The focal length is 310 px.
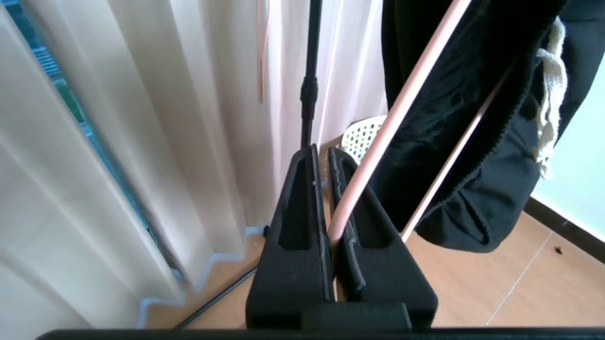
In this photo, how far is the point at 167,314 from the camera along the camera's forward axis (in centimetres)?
111.8

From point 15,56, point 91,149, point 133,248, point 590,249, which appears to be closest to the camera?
point 15,56

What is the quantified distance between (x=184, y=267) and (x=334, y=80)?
813 millimetres

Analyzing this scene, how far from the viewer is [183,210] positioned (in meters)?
0.98

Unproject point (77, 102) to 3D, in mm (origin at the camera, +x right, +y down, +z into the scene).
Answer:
(-437, -136, 604)

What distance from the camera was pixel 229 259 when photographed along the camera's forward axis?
1285 mm

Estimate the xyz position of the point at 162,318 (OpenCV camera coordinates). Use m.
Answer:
(-0.495, 0.532, 1.110)

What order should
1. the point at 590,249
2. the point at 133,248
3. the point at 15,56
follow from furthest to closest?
the point at 590,249
the point at 133,248
the point at 15,56

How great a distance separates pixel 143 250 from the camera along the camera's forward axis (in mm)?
929

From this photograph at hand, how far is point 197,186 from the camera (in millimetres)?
958

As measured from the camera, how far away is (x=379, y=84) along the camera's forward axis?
3.885ft

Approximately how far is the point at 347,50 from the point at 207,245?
85.9 cm

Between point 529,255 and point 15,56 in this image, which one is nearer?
point 15,56

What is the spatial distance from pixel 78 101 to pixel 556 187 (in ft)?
5.52

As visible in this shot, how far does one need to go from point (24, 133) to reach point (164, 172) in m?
0.32

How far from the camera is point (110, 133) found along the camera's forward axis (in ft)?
2.16

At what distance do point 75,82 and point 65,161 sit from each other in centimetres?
17.6

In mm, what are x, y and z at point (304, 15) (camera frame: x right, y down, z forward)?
(14, -396, 781)

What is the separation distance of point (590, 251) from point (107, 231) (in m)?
1.80

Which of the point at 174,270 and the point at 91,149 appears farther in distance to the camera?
the point at 174,270

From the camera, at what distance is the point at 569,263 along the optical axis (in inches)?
50.09

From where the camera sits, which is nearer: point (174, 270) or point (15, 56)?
point (15, 56)

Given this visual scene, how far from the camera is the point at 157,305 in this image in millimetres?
1142
